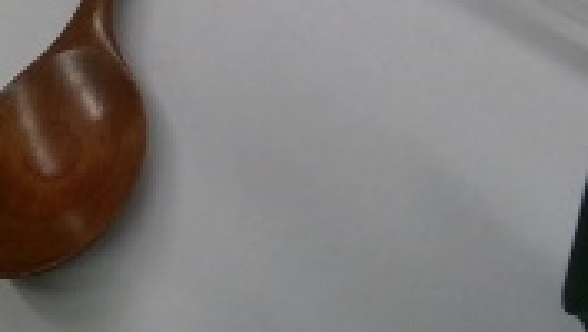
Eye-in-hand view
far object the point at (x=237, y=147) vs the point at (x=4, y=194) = The point at (x=237, y=147)
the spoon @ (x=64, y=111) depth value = 0.161 metres
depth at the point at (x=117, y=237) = 0.157 metres
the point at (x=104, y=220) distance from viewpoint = 0.151 metres
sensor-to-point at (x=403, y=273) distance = 0.157 metres
